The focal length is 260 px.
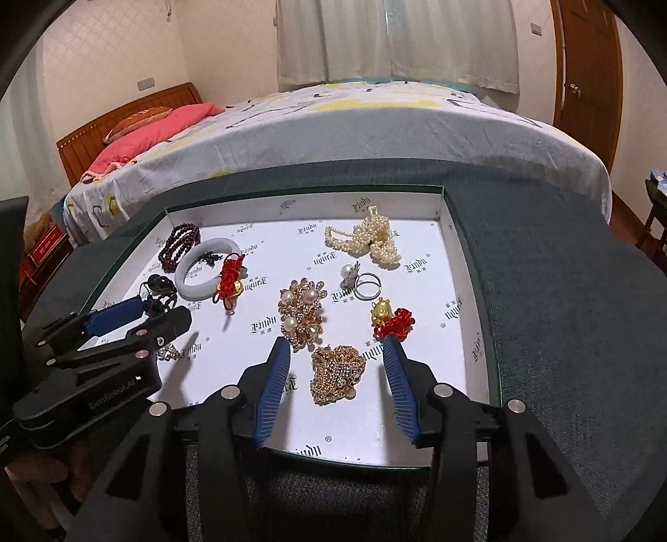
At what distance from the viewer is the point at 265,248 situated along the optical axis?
22.7 centimetres

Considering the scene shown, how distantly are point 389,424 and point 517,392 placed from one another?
79 mm

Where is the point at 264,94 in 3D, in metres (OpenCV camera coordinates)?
(-0.562, -1.427, 1.538)

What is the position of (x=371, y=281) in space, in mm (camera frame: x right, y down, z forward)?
(25, 1, 183)

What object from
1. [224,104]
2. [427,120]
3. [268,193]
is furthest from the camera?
[224,104]

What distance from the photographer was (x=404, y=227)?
0.729 ft

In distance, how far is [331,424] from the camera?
117 mm

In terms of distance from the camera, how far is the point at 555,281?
162mm

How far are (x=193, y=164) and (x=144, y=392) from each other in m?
0.57

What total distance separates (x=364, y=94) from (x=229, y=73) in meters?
1.65

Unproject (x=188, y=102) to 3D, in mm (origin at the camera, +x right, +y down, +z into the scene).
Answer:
(-1243, -1483, 1486)

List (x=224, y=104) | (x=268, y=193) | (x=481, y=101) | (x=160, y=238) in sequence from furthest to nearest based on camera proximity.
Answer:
1. (x=224, y=104)
2. (x=481, y=101)
3. (x=160, y=238)
4. (x=268, y=193)

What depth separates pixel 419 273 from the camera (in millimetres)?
181

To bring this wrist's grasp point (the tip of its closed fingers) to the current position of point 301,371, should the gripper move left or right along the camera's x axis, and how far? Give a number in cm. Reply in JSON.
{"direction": "left", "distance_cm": 2.2}

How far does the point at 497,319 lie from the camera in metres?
0.15

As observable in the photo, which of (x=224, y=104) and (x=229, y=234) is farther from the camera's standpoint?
(x=224, y=104)

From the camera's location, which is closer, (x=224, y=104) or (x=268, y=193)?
(x=268, y=193)

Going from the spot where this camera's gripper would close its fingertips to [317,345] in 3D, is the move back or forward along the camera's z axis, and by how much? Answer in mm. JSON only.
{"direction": "forward", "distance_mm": 23}

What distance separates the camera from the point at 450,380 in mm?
123

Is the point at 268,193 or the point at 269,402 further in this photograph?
the point at 268,193

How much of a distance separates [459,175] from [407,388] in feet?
1.14

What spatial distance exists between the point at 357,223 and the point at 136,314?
21.5cm

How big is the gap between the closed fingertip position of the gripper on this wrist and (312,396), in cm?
3.1

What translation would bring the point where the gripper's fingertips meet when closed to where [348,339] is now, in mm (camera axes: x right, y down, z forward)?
(6, 0, 23)

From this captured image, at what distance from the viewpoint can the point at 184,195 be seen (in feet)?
1.38

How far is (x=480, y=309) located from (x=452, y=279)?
2.16 inches

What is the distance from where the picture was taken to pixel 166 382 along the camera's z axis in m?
0.14
